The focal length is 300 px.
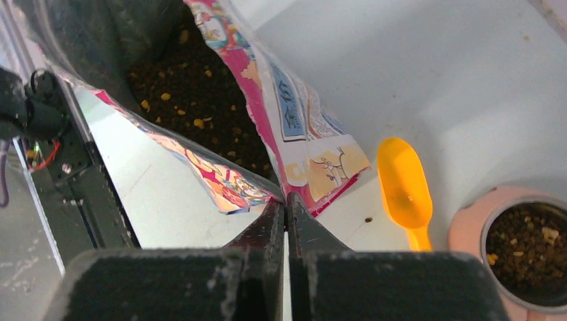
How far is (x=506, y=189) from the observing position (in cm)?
37.8

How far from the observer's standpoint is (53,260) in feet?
1.55

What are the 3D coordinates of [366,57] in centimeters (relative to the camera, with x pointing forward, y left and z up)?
(45.8, -13.0, 16.2)

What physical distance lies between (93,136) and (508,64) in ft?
2.20

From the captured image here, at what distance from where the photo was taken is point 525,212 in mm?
370

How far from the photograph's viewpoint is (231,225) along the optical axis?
44.6 cm

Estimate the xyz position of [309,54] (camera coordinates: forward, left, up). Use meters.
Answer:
(0.472, -0.041, 0.171)

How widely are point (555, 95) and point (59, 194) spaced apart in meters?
0.78

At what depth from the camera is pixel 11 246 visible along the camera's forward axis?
19.16 inches

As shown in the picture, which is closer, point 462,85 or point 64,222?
point 462,85

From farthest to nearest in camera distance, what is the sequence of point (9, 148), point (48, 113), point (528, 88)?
point (9, 148) > point (48, 113) > point (528, 88)

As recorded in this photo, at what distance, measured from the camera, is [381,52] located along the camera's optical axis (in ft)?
1.50

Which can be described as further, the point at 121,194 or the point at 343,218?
the point at 121,194

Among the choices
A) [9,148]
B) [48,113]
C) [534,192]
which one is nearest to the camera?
[534,192]

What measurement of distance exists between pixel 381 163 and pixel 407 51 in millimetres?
193

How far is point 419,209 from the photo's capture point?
1.269 ft

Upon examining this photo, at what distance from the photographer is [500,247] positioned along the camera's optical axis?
36.4 cm

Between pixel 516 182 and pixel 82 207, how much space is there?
66.0cm

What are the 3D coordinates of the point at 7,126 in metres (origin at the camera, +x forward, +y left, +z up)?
(0.407, 0.380, 0.047)

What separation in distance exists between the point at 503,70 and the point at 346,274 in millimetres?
527

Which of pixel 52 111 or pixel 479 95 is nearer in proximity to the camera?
pixel 479 95

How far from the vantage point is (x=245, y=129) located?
44.5 centimetres

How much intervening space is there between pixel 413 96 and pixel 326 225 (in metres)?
0.23
